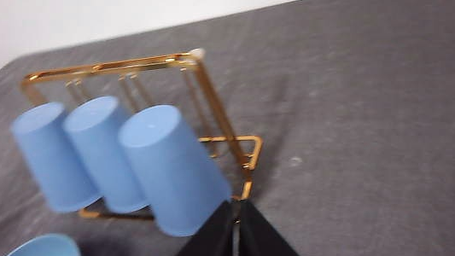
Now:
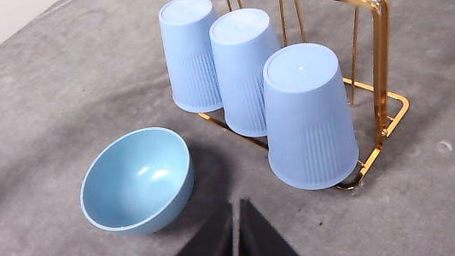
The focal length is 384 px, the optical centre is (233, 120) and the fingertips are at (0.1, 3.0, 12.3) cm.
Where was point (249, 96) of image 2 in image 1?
[121, 171]
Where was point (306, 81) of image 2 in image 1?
[159, 133]
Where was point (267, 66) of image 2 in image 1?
[122, 134]
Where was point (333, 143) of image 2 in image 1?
[201, 181]
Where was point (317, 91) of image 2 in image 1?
[170, 137]
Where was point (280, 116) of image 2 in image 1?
[148, 170]
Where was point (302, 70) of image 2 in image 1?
[153, 127]
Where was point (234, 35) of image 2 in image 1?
[88, 120]
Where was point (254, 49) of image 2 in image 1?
[111, 125]
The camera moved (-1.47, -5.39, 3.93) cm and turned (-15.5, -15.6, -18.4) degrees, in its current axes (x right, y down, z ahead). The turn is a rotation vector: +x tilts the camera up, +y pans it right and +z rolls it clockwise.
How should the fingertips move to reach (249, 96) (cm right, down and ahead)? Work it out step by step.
In image 1: (121, 171)
Lens distortion: small
With the camera's turn undone = (121, 171) rotated by (15.5, 15.6, 18.4) degrees = (233, 47)
Shift in y = 47 - 96 = -49 px
Pixels from centre = 47 - 120 = -73 px
Depth = (focal length · move down - pixels from centre · move ahead) / shift = (384 · (-5.39) - (-73) · 3.93) / (-49) = (-2069.76 - (-286.89)) / (-49) = -1782.87 / (-49) = 36.4 cm
Right of the camera = (x - centre x) · depth / focal length = (249 - 233) · 36.4 / 384 = 1.5 cm
Down from the camera = (y - centre y) · depth / focal length = (96 - 120) · 36.4 / 384 = -2.3 cm
From the fingertips = (right, down, depth) - fingertips = (1.5, -2.3, 36.4) - (0.1, 3.0, 12.3) = (1.4, -5.3, 24.1) cm
Between the fingers? no
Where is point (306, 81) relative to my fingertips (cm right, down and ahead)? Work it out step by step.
In image 1: (159, 133)
Lens distortion: small
With the camera's turn undone = (159, 133) rotated by (15.5, 15.6, 18.4) degrees = (279, 21)
Shift in y = 21 - 81 = -60 px
Pixels from centre = 21 - 120 = -99 px
Depth = (focal length · move down - pixels from centre · move ahead) / shift = (384 · (-5.39) - (-99) · 3.93) / (-60) = (-2069.76 - (-389.07)) / (-60) = -1680.69 / (-60) = 28.0 cm
Right of the camera = (x - centre x) · depth / focal length = (306 - 233) · 28.0 / 384 = 5.3 cm
Down from the camera = (y - centre y) · depth / focal length = (81 - 120) · 28.0 / 384 = -2.8 cm
From the fingertips = (right, down, depth) - fingertips = (5.3, -2.8, 28.0) - (0.1, 3.0, 12.3) = (5.2, -5.8, 15.7) cm
Between the fingers? no
